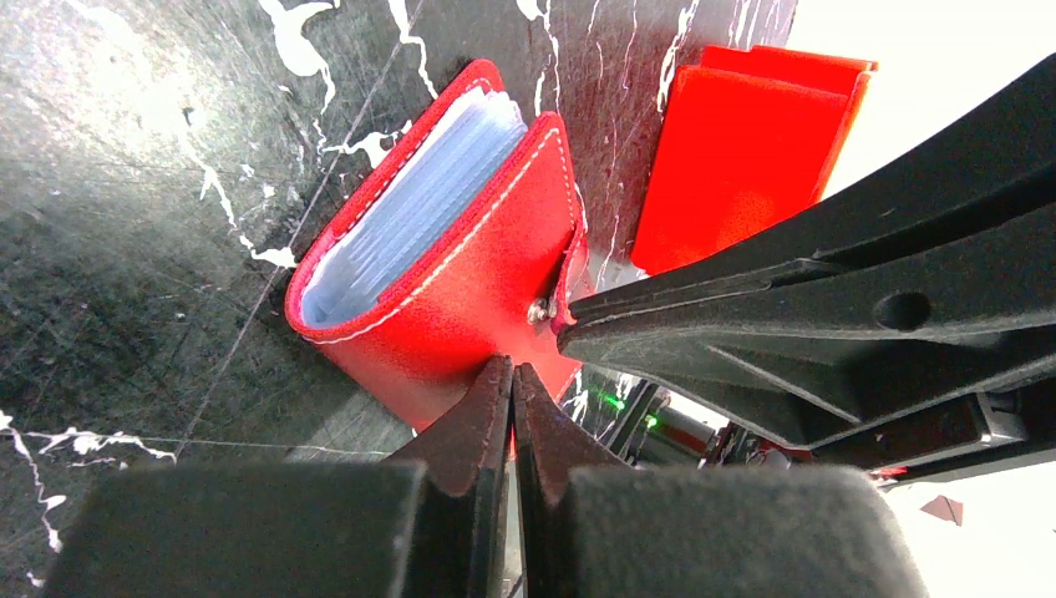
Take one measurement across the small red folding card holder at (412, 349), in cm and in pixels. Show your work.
True span: about 7.1 cm
Edges: (374, 394), (569, 158)
Span in pixels = sqrt((569 - 374)^2 + (394 - 158)^2) = 306 px
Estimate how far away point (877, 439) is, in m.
0.139
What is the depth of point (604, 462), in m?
0.080
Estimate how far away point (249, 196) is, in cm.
9.6
